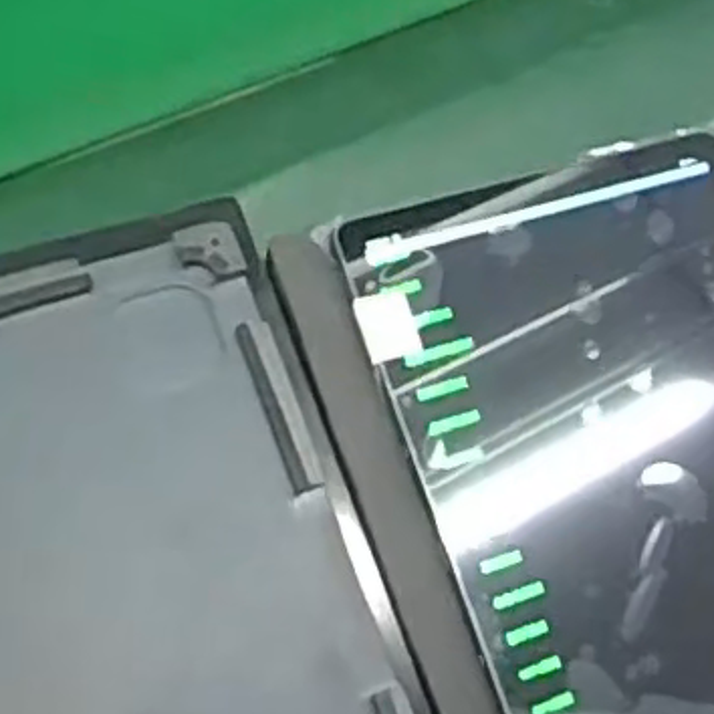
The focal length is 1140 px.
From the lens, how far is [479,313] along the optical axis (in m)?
0.420

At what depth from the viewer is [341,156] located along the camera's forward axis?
1.496ft

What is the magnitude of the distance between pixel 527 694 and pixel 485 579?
43 mm

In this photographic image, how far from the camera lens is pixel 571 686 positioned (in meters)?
0.386

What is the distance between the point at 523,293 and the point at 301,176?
3.83 inches

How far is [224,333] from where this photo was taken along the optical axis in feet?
1.345

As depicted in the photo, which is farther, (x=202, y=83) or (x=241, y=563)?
(x=202, y=83)

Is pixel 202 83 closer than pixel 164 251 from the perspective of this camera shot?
No

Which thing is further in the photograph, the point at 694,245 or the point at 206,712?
the point at 694,245

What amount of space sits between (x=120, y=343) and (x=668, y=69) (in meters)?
0.255

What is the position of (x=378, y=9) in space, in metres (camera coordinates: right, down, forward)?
(0.010, -0.146, 0.502)

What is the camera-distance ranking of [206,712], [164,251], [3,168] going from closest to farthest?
[206,712] → [164,251] → [3,168]

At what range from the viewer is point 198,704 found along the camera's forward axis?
377 mm

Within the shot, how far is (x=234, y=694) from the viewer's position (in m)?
0.380

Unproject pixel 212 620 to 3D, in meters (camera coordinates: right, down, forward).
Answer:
(-0.049, 0.090, 0.386)

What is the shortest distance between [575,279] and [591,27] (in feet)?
0.439

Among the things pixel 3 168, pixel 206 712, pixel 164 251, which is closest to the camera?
pixel 206 712

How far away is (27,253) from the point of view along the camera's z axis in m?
0.423

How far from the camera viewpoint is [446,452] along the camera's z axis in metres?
0.407

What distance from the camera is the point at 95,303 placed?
40.7cm

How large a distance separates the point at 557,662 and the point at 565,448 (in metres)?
0.078

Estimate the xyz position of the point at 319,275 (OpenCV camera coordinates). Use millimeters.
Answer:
(-13, -29, 423)

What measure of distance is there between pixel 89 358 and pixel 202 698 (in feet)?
0.400
